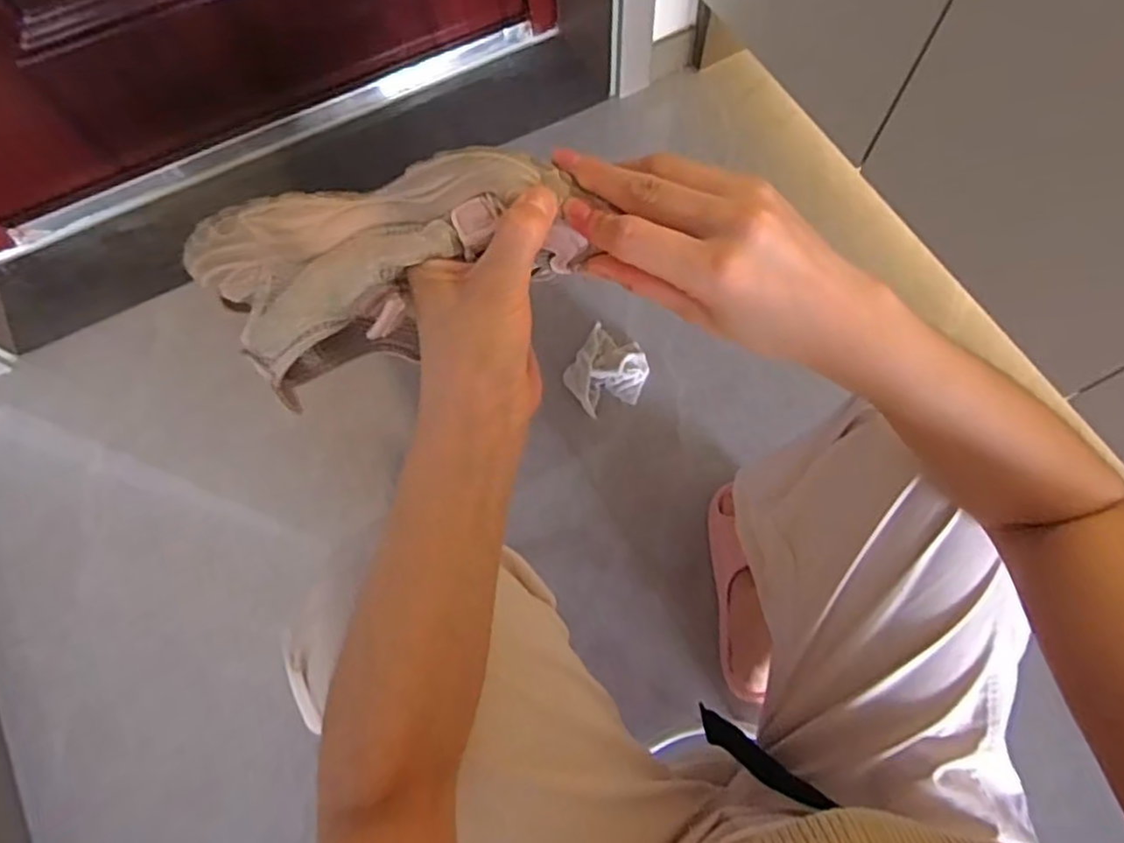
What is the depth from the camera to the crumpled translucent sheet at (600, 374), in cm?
96.1
